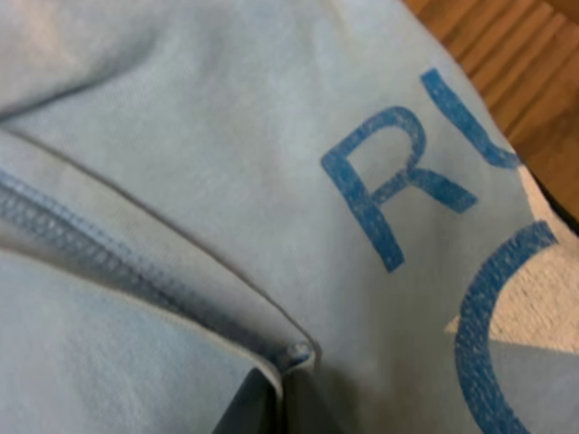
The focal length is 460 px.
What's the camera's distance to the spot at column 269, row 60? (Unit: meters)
It's 0.116 m away.

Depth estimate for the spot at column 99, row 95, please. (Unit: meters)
Around 0.122 m.

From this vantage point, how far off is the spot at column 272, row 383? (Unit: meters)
Looks like 0.093 m.

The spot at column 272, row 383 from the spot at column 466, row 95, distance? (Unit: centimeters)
I get 7.8 cm.

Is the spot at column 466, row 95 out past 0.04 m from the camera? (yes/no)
yes

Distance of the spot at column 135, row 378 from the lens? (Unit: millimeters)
It's 104 mm away.

